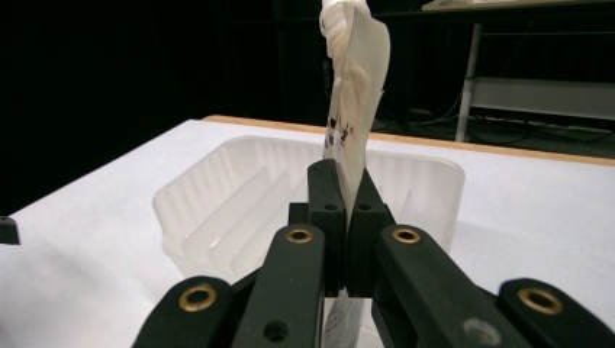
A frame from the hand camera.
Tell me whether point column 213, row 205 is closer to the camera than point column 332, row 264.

No.

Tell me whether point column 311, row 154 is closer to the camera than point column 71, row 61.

Yes.

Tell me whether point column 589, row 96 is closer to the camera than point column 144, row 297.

No.

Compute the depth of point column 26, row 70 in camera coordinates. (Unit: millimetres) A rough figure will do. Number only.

874

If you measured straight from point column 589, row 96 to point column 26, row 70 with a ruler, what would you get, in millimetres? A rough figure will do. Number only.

2102

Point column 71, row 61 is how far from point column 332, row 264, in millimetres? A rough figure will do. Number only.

1205

